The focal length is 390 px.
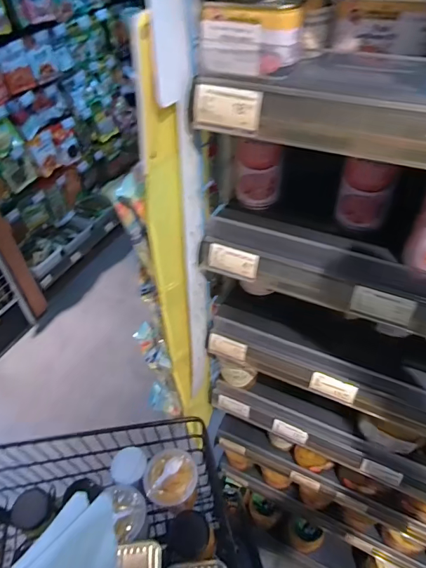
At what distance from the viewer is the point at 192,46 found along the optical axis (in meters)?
0.379

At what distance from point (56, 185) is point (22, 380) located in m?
1.159

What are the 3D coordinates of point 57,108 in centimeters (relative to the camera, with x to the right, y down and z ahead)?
(-88.7, -99.9, 223.9)

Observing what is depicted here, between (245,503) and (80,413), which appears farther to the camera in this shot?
(80,413)

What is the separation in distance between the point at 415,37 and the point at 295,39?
103 mm

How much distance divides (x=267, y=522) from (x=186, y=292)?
3.392 feet

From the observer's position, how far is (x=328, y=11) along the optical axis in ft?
1.188

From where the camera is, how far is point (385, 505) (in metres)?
0.880

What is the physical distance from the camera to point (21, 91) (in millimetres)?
1943

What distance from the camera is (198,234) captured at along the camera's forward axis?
1.742 ft

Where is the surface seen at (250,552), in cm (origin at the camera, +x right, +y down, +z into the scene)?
(10.8, 77.7, 114.2)

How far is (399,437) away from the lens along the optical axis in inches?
26.94

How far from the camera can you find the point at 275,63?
353 millimetres

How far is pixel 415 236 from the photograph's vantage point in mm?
442

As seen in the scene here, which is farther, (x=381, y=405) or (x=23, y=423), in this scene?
(x=23, y=423)

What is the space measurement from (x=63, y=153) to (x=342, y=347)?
2101 millimetres

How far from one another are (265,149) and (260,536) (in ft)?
4.195

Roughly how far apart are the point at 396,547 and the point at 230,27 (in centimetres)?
124.5

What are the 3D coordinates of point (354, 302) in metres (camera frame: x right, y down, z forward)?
(0.171, 0.023, 0.476)

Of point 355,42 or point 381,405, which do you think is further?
point 381,405

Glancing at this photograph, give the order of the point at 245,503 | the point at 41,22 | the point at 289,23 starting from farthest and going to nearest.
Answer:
the point at 41,22 → the point at 245,503 → the point at 289,23

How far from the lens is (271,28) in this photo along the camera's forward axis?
33.7cm

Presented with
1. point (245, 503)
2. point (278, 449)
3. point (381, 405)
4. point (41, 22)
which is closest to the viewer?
point (381, 405)
